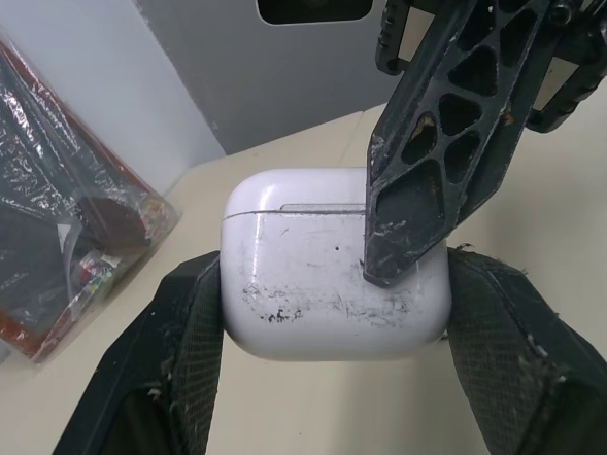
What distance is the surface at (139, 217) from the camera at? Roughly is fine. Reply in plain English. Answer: It's roughly 54 cm from the lens.
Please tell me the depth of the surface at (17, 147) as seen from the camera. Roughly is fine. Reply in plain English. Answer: Close to 46 cm.
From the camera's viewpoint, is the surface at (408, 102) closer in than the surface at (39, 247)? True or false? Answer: true
